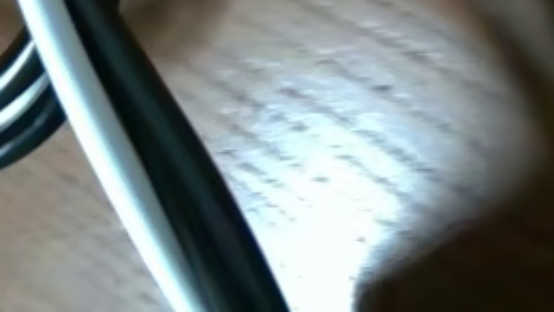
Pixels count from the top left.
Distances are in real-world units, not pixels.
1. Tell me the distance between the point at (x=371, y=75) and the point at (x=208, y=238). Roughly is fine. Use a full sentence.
As the crow flies, the point at (x=371, y=75) to the point at (x=208, y=238) is 0.03 meters.
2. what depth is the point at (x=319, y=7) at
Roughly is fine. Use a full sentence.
Along the camera's viewing axis, the point at (x=319, y=7) is 0.09 meters out.
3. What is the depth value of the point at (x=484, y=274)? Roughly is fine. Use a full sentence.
The z-distance from the camera to the point at (x=484, y=274) is 0.09 meters.
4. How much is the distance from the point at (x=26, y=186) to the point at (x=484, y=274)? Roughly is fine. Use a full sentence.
The straight-line distance between the point at (x=26, y=186) and the point at (x=484, y=274) is 0.08 meters.
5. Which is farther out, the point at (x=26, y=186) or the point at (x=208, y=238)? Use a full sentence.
Between the point at (x=208, y=238) and the point at (x=26, y=186), the one that lies farther from the camera is the point at (x=26, y=186).
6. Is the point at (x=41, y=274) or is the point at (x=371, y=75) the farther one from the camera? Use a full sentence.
Measured from the camera, the farther of the point at (x=41, y=274) and the point at (x=371, y=75) is the point at (x=41, y=274).
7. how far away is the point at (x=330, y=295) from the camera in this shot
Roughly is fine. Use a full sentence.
The distance between the lens and the point at (x=330, y=295) is 0.10 meters.
